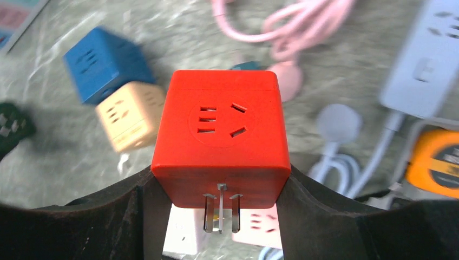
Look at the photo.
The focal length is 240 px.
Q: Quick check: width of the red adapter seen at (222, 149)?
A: around 5.7 cm
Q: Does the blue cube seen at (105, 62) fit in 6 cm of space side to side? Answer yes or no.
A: no
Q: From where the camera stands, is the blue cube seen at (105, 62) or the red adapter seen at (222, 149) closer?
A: the red adapter
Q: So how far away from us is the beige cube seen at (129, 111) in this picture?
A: around 23.6 cm
